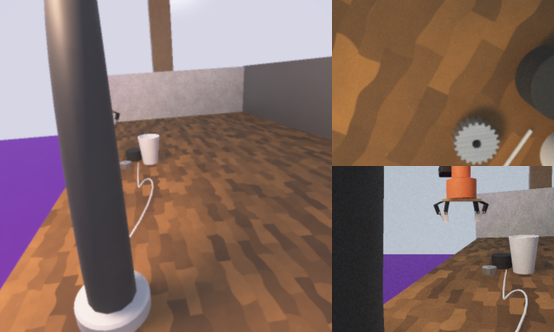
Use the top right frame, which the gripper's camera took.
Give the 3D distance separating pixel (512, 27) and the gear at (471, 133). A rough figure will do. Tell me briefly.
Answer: ~89 mm
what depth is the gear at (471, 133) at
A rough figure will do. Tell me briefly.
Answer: Roughly 256 mm from the viewpoint.
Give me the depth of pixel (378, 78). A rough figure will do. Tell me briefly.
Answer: Depth: 253 mm.
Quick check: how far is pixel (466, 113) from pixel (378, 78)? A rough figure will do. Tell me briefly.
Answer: About 78 mm apart.
